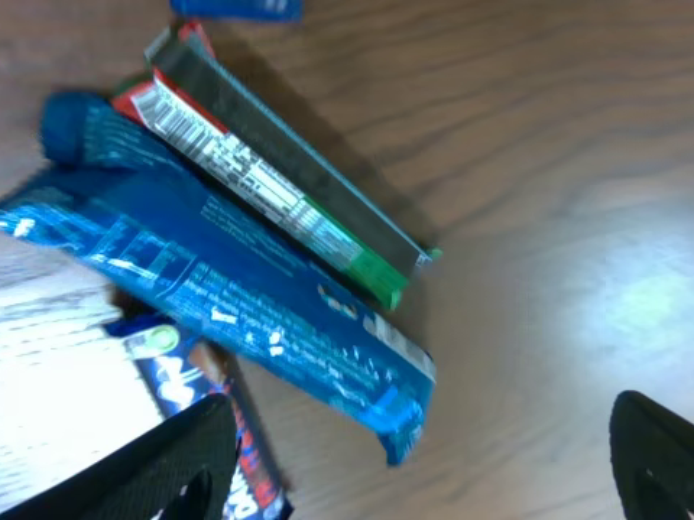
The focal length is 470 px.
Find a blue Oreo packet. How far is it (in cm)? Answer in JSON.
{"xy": [117, 207], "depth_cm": 13.9}
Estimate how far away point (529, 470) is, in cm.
31.6
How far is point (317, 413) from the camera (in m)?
0.236
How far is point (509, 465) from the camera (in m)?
0.306
